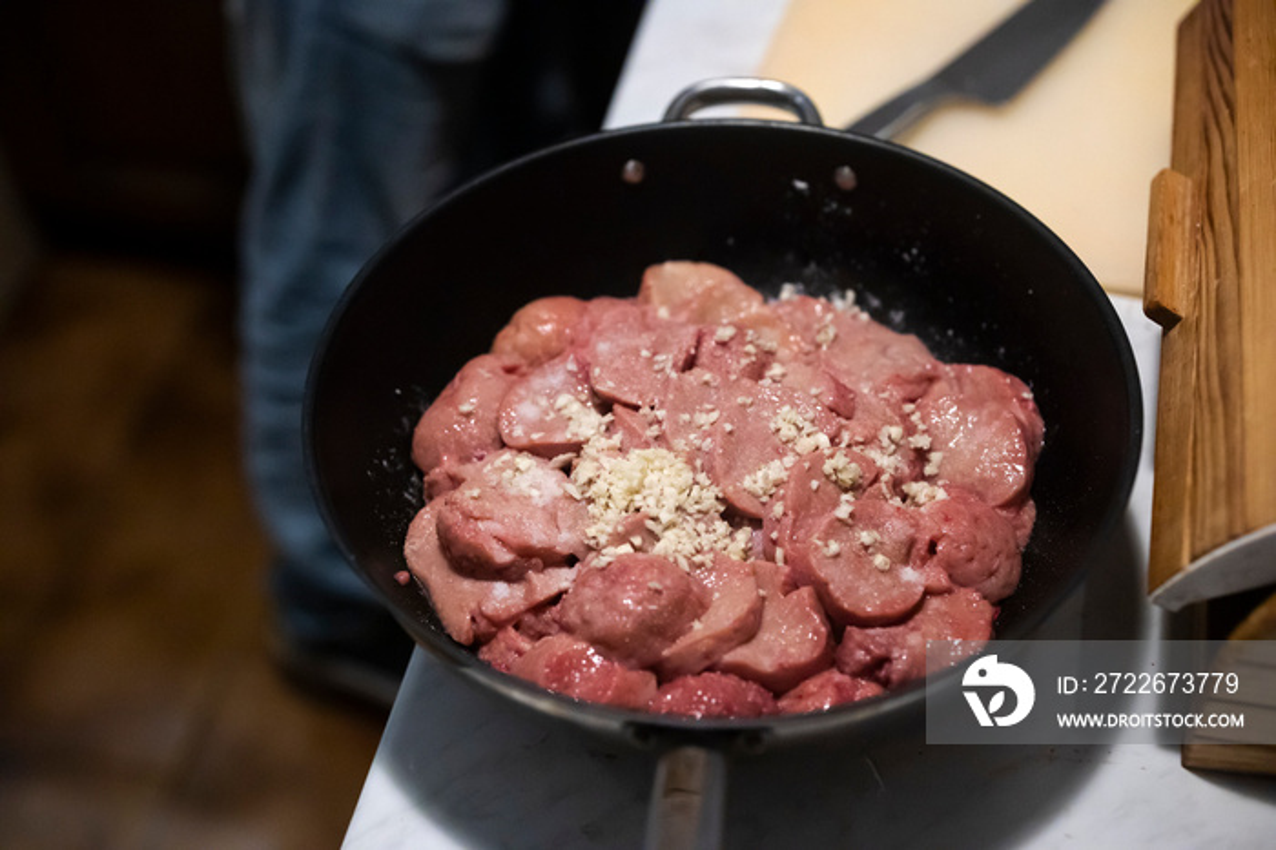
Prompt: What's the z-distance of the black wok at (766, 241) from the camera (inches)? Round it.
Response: Around 31 in.

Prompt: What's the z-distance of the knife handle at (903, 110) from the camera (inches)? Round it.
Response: Around 33 in.

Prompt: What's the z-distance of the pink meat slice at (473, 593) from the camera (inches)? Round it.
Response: Around 26 in.

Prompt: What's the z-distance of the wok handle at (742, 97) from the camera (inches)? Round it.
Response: Around 31 in.

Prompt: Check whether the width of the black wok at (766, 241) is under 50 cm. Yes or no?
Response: Yes.

